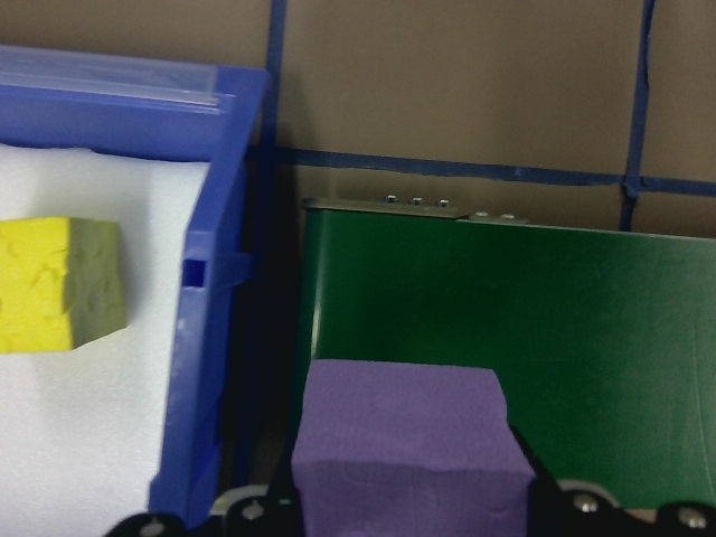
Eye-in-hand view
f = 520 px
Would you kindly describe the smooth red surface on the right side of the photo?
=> The smooth surface on the right is actually green, not red.
Which is further off, pixel (581, 231) or pixel (616, 192)?
=> It would be pixel (616, 192).
Straight-line distance, pixel (278, 385) to the bin wall at (214, 313)?
=> It comes to 13.4cm.
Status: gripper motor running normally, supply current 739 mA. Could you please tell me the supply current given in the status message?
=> 739 mA
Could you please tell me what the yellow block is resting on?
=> White padding inside the bin
How far does the camera sit from the bin wall at (214, 313)?
=> It's about 23.8cm away.
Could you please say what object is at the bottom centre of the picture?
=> A purple block
